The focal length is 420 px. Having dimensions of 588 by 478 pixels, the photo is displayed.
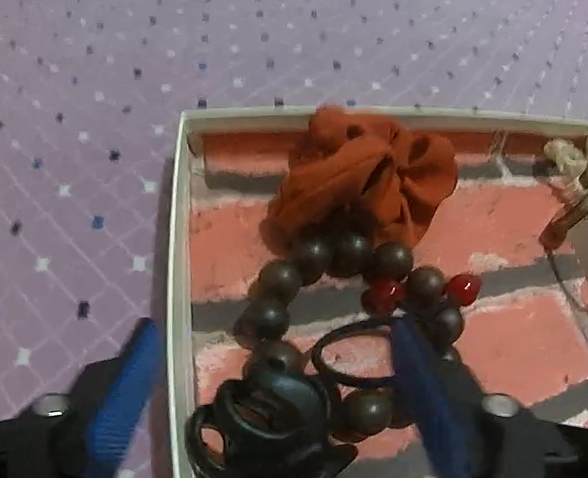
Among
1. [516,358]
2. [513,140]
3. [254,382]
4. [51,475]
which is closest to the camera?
[51,475]

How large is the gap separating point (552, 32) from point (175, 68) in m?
0.50

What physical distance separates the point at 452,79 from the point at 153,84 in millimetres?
245

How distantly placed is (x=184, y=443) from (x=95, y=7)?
1.475 ft

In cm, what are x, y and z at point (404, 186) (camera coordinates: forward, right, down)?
(20.5, 5.5, -2.5)

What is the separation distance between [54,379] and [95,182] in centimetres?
11.7

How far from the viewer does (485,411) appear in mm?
68

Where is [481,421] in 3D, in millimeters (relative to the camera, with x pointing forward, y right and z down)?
(67, 34, 34)

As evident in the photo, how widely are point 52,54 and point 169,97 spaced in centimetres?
15.5

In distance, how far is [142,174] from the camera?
229 mm

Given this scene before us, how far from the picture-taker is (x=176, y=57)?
31.2 cm

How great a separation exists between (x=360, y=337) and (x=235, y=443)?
0.08 m

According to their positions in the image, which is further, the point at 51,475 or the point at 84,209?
the point at 84,209

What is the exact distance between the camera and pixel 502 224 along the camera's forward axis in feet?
0.76

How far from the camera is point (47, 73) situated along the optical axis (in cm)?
29.4

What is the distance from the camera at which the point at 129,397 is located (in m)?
0.08

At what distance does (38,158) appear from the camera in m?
0.23

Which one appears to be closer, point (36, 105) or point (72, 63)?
point (36, 105)

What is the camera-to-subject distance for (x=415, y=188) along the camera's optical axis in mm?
204

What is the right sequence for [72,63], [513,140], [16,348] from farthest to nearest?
[72,63] > [513,140] > [16,348]

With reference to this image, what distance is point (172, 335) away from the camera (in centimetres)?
13.8

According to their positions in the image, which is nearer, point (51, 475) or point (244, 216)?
point (51, 475)

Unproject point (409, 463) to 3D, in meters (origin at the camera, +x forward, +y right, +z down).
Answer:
(0.147, 0.046, 0.089)
